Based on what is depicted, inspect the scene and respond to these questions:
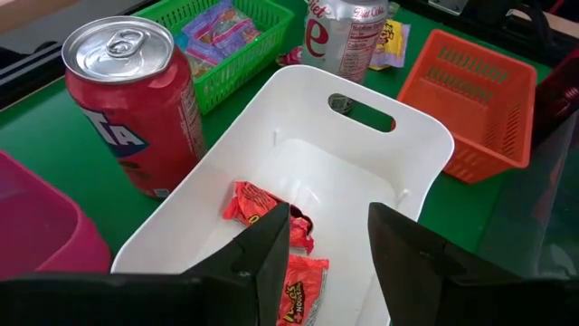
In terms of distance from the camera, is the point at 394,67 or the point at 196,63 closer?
the point at 196,63

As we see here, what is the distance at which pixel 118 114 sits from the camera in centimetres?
15.1

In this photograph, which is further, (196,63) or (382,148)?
(196,63)

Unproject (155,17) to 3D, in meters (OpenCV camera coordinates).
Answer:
(-0.139, -0.151, 0.294)

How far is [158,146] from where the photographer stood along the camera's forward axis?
0.586 ft

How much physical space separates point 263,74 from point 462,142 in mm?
214

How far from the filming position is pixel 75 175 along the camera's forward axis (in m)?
0.244

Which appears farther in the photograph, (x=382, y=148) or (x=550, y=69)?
(x=550, y=69)

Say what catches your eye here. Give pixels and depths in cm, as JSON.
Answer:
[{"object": "white tray", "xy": [412, 149], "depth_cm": 22.9}]

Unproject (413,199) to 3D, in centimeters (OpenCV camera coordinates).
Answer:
(9.1, 2.5, 22.0)

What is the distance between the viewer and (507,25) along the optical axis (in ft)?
1.389

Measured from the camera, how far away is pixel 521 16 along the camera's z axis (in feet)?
1.417

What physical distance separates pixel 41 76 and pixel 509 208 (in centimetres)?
44.9

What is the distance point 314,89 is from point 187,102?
10.3 cm

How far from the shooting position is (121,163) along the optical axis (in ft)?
0.642

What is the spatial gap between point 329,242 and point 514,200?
15.6cm

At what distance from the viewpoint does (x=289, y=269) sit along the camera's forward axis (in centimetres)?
20.3

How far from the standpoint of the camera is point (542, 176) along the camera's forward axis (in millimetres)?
212
